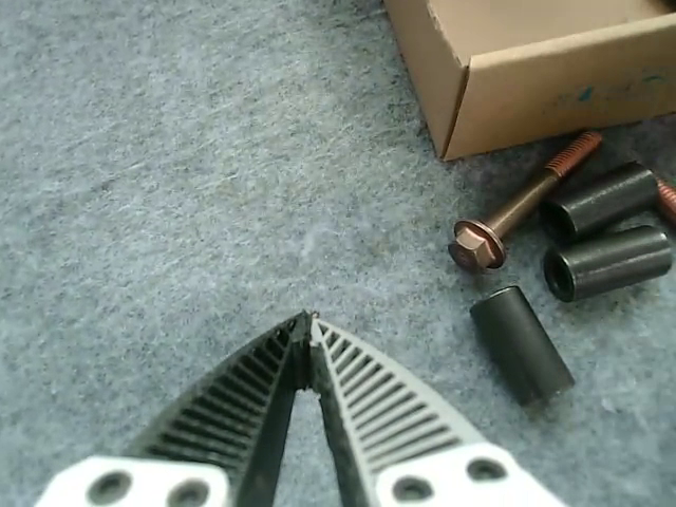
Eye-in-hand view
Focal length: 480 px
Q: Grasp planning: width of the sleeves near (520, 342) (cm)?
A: 1.8 cm
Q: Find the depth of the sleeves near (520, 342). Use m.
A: 0.145 m
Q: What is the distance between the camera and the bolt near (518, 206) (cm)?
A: 16.5 cm
